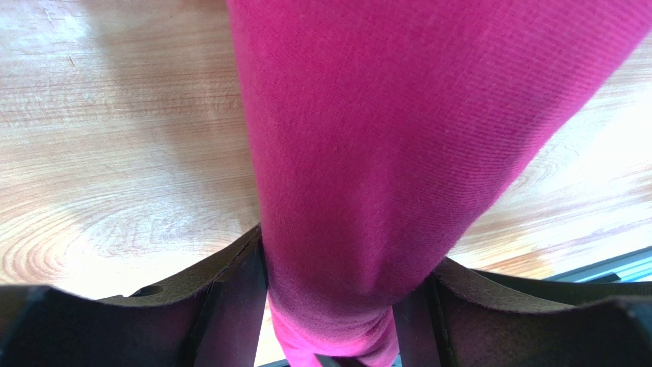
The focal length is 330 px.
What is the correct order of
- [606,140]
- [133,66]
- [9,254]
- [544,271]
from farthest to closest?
[544,271]
[606,140]
[9,254]
[133,66]

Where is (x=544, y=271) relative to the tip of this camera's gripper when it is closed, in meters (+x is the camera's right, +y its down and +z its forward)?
(0.219, 0.068, 0.186)

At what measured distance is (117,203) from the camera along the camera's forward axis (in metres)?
0.117

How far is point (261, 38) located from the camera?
67mm

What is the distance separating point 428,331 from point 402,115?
0.056 m

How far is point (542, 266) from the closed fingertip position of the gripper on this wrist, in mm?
278

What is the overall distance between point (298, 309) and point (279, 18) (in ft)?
0.339

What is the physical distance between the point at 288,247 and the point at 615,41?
91 millimetres

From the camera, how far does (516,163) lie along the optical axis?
74 mm

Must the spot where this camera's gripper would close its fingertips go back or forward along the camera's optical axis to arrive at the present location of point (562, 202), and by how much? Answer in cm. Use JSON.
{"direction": "forward", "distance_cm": 8.9}

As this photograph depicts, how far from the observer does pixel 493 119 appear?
6.4cm

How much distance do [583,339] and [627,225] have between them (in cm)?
38.7

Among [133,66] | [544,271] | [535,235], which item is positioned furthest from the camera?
[544,271]

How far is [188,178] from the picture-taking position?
0.394 feet

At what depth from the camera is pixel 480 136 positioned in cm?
6.6

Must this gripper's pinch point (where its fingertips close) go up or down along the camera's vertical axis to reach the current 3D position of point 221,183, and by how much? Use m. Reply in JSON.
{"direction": "up", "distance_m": 0.020}

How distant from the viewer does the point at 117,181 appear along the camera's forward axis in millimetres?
111

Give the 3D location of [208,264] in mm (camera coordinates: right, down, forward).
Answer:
(-34, 22, 92)

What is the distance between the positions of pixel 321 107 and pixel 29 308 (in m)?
0.055

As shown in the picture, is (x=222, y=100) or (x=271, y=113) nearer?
(x=271, y=113)

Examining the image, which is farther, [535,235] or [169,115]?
[535,235]

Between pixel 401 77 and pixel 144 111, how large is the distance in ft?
0.257

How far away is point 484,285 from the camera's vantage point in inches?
3.15

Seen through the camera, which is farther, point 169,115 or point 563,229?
point 563,229

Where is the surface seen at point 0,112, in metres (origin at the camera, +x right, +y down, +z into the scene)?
(-0.087, -0.019, 0.087)

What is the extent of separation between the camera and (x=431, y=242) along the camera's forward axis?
0.088 m

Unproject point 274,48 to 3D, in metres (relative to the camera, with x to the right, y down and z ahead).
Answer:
(-0.011, -0.028, 0.067)
